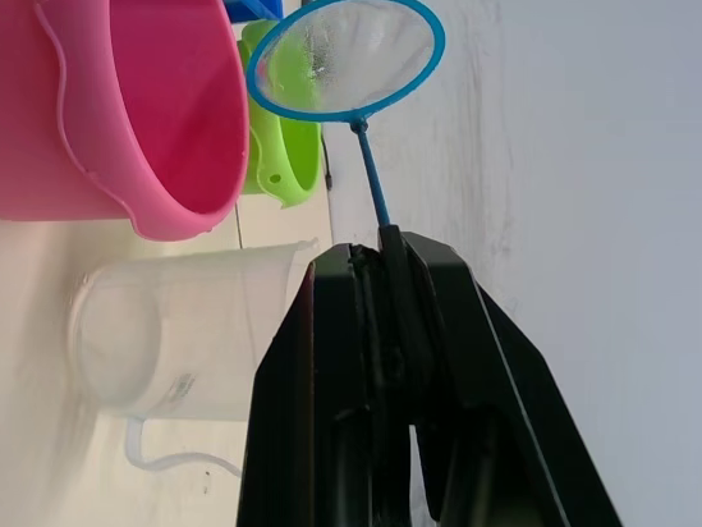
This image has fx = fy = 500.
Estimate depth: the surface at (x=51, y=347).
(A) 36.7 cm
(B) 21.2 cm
B
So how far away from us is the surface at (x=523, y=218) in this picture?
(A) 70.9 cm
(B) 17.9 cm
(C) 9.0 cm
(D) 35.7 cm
A
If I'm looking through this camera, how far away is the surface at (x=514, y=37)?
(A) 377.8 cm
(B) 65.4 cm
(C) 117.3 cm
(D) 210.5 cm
B
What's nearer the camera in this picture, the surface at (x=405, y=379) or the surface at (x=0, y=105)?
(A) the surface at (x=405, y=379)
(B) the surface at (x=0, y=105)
A
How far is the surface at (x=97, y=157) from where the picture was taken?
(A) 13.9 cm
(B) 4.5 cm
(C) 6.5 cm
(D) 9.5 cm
A
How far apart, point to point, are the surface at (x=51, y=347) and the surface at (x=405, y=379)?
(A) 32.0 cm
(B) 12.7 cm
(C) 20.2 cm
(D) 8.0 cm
C
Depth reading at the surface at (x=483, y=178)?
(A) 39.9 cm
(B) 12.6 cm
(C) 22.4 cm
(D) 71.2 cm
D
